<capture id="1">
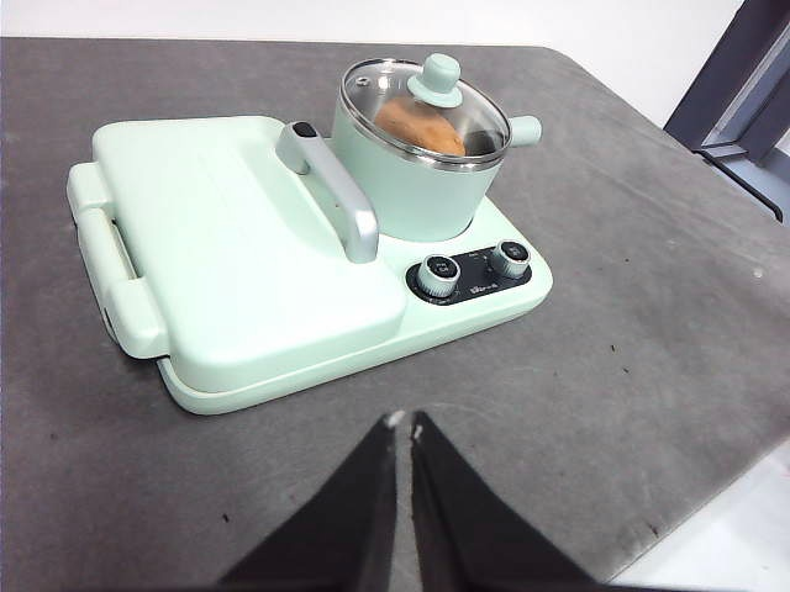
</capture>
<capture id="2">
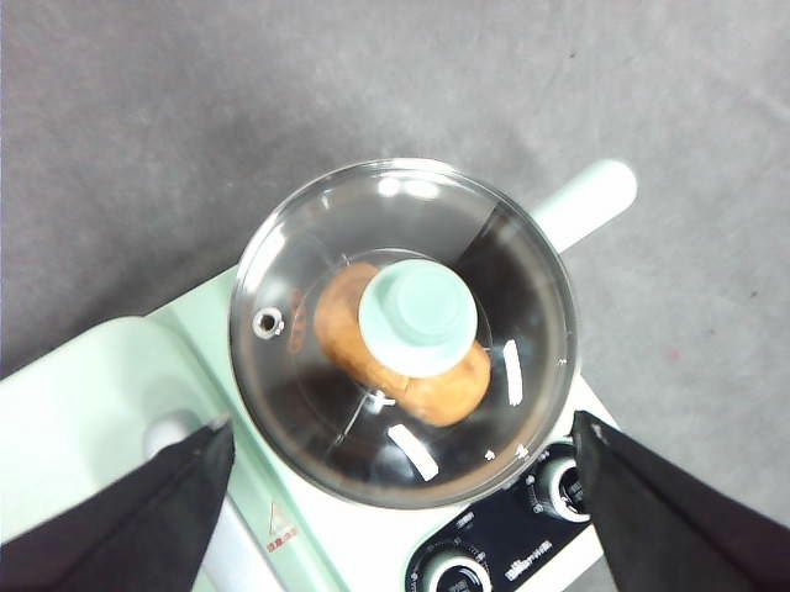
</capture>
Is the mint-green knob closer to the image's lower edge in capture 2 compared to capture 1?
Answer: Yes
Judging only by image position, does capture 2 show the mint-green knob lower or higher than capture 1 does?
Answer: Lower
